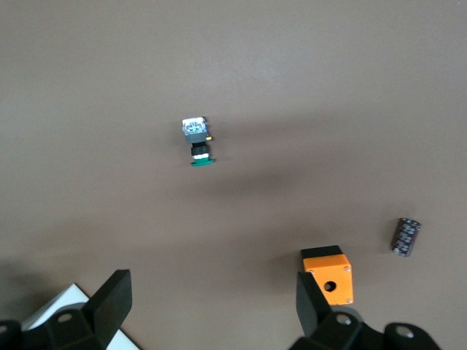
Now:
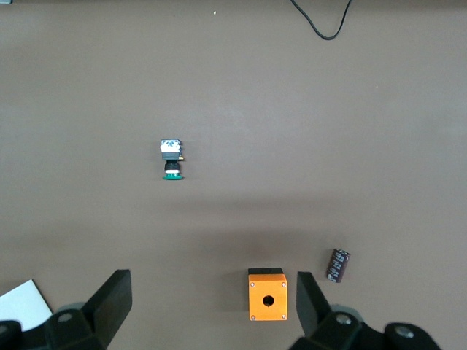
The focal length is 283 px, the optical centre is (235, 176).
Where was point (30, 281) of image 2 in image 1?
[73, 284]
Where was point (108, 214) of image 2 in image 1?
[137, 210]
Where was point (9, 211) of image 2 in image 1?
[33, 219]
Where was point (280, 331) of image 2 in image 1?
[341, 307]
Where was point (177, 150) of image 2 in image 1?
[203, 130]
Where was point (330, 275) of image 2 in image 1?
[397, 249]
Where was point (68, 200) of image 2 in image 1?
[91, 200]
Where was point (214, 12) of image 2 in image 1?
out of view
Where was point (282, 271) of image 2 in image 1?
[340, 251]
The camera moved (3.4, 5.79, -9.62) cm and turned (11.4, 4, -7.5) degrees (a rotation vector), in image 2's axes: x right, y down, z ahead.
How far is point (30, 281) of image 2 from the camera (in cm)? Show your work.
Match in image 1: (73, 284)
Lens distortion: small
With the camera's turn undone = (73, 284) rotated by (-11.4, -4, 7.5) degrees = (9, 334)
Disparity in y = 334 - 281 = 53 px
Pixels from centre = 334 - 176 = 158 px
Depth = (focal length * move down - pixels from centre * move ahead) / disparity = (283 * 5.79 - 158 * (-9.62)) / 53 = (1638.57 - (-1519.96)) / 53 = 3158.53 / 53 = 59.6 cm
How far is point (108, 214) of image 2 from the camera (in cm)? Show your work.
Match in image 1: (137, 210)
Lens distortion: small
With the camera's turn undone = (137, 210) rotated by (-11.4, -4, 7.5) degrees = (102, 255)
Disparity in y = 255 - 214 = 41 px
Pixels from centre = 255 - 176 = 79 px
Depth = (focal length * move down - pixels from centre * move ahead) / disparity = (283 * 5.79 - 79 * (-9.62)) / 41 = (1638.57 - (-759.98)) / 41 = 2398.55 / 41 = 58.5 cm
